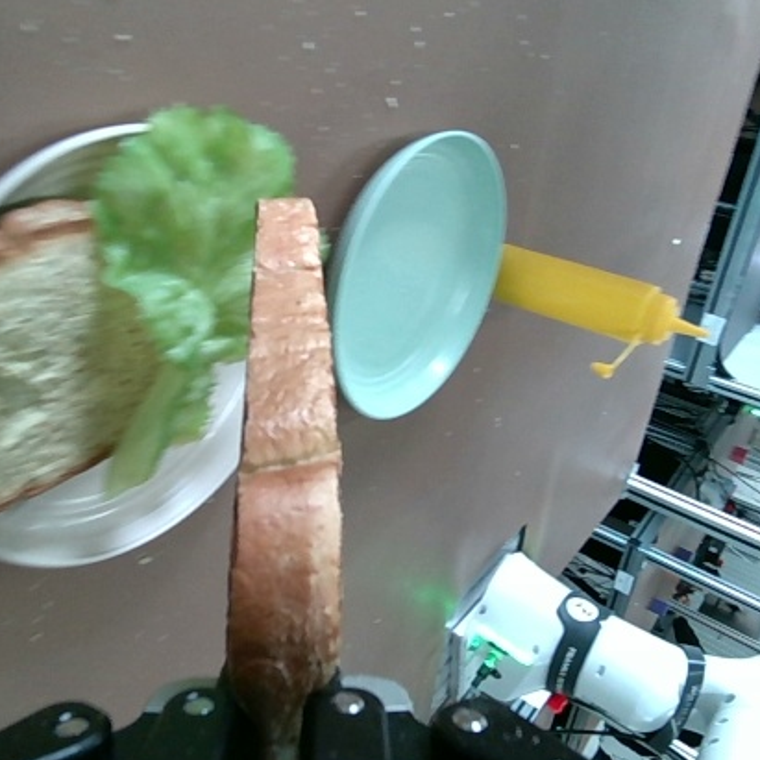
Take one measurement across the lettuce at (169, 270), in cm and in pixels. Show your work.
Real size ≈ 17.1 cm
Edge pixels: (108, 494), (214, 107)
Size in pixels = sqrt((214 - 108)^2 + (494 - 107)^2) = 401 px
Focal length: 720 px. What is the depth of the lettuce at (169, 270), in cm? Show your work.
Distance from the camera = focal length * real size / size in pixels = 720 * 17.1 / 401 = 30.7 cm
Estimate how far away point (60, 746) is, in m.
0.104
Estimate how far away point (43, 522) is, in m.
0.318
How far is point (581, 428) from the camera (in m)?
1.082
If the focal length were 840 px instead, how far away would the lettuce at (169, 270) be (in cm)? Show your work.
Distance from the camera = focal length * real size / size in pixels = 840 * 17.1 / 401 = 35.8 cm
